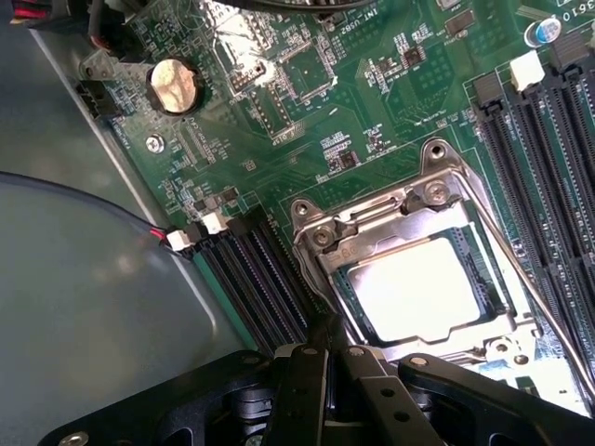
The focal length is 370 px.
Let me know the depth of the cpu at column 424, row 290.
5.7 in
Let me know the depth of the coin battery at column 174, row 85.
5.6 in
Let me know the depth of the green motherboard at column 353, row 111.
5.3 in
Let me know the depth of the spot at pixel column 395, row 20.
4.7 in
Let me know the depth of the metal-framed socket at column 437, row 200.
5.1 in
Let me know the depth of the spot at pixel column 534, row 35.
4.4 in
